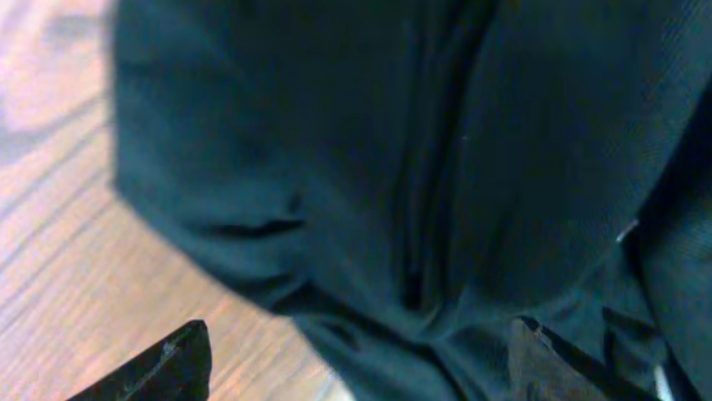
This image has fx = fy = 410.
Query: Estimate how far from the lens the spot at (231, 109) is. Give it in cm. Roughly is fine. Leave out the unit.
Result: 14
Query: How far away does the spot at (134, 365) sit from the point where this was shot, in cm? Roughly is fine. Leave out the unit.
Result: 7
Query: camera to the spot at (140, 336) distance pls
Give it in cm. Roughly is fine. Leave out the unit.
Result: 21
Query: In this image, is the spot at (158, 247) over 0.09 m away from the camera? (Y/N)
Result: Y
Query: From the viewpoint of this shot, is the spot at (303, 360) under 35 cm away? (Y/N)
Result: Y
